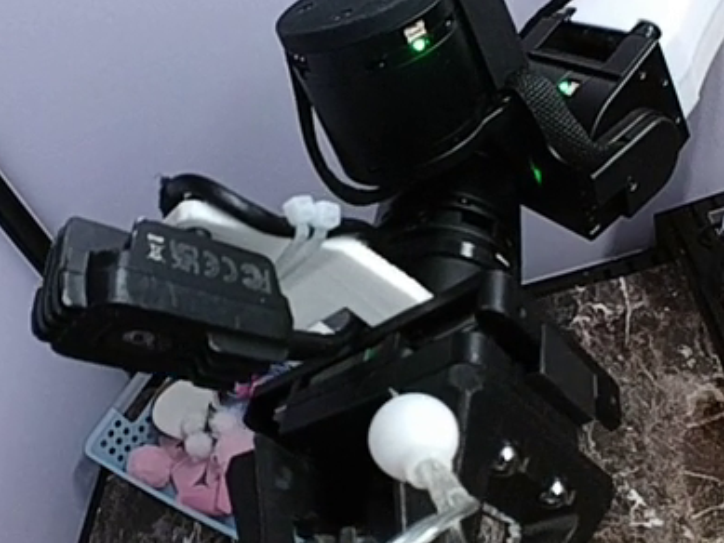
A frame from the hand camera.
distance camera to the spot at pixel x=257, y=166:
67 cm
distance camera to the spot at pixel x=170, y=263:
12 cm
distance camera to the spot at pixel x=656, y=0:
24 cm
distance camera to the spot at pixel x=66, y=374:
76 cm
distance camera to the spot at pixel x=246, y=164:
67 cm
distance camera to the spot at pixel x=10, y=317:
69 cm
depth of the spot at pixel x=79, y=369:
79 cm
